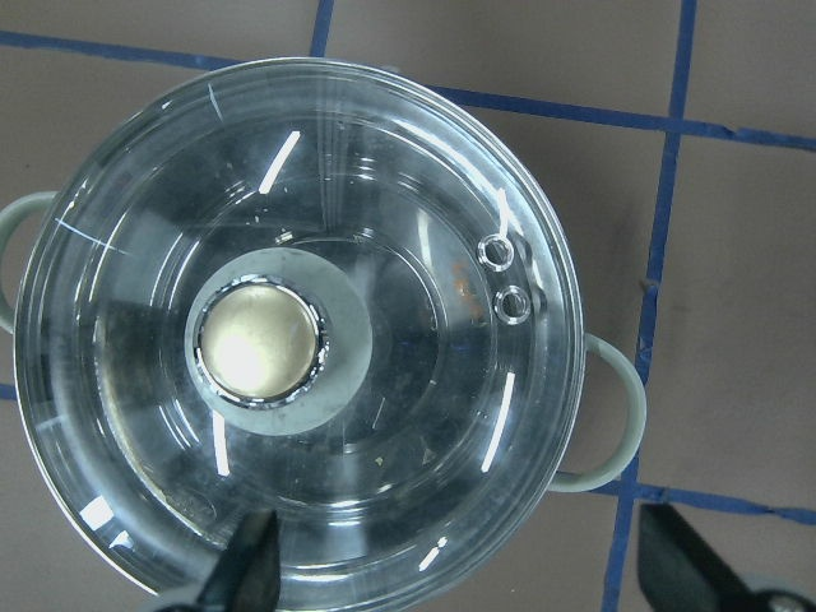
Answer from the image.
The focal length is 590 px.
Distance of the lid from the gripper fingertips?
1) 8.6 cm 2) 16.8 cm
1
